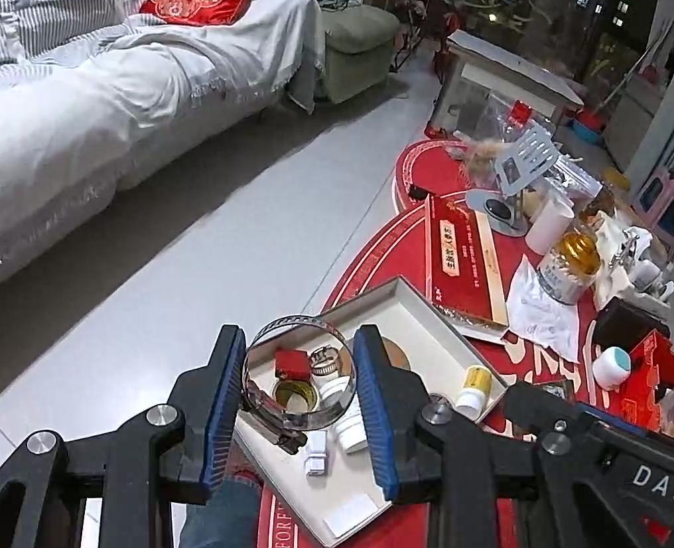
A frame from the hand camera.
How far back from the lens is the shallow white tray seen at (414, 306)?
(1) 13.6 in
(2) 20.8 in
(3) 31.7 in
(2) 20.8 in
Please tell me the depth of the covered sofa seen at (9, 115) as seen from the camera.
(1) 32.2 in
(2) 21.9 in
(2) 21.9 in
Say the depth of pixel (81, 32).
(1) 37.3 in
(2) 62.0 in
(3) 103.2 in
(1) 37.3 in
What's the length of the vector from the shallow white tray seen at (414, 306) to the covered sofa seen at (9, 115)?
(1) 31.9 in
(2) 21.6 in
(1) 31.9 in
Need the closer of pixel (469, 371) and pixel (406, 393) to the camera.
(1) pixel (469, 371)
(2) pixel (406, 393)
(2) pixel (406, 393)
